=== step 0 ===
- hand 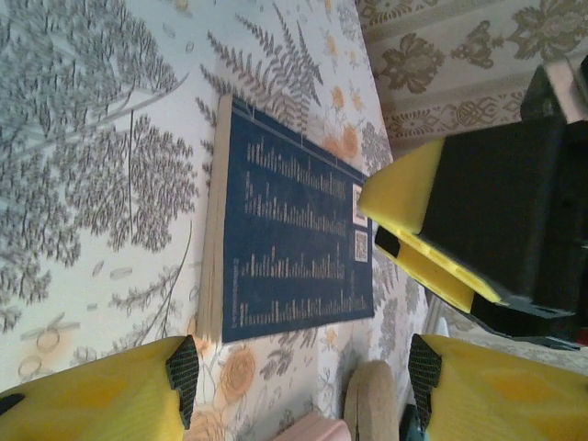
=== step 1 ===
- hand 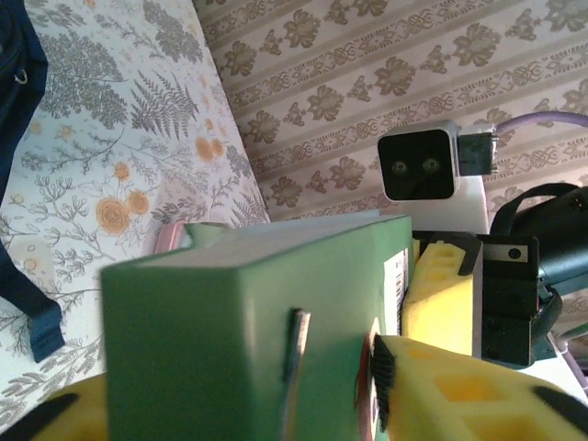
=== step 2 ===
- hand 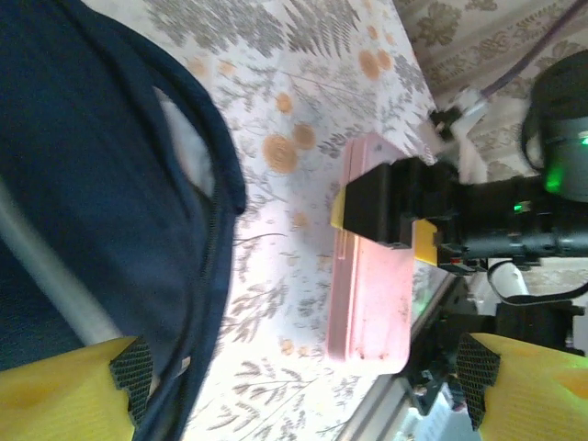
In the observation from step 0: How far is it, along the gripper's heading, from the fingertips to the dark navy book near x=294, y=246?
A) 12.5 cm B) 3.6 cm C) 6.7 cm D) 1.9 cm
A) 12.5 cm
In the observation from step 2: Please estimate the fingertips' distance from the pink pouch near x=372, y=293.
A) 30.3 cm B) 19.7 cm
B) 19.7 cm
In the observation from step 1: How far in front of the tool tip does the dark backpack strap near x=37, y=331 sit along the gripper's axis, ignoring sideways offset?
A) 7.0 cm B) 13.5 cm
B) 13.5 cm
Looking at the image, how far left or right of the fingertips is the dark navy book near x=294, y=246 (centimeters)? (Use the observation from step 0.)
0.4 cm to the left
